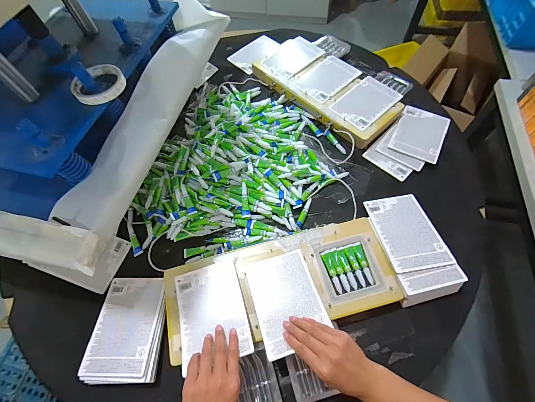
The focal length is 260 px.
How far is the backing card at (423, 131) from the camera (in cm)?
67.4
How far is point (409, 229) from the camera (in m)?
0.54
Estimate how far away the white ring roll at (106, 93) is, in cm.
48.0
